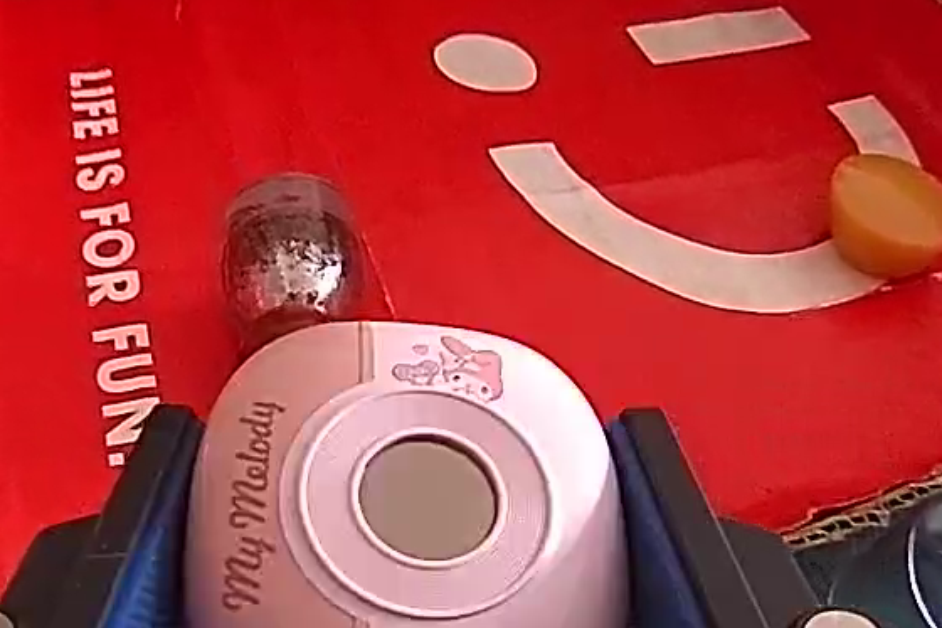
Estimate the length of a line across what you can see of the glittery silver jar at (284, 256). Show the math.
True size ~ 3.0 cm
Endpoints: (222, 277), (355, 233)
Apparent size = sqrt((355 - 222)**2 + (277 - 233)**2) = 140 px
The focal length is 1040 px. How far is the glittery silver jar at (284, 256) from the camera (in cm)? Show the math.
Depth = focal length * true size / apparent size = 1040 * 3.0 / 140 = 22.3 cm
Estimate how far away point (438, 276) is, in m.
0.247
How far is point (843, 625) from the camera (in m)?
0.077
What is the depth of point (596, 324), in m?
0.238
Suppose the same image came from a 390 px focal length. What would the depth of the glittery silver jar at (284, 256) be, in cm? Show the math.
Depth = focal length * true size / apparent size = 390 * 3.0 / 140 = 8.4 cm
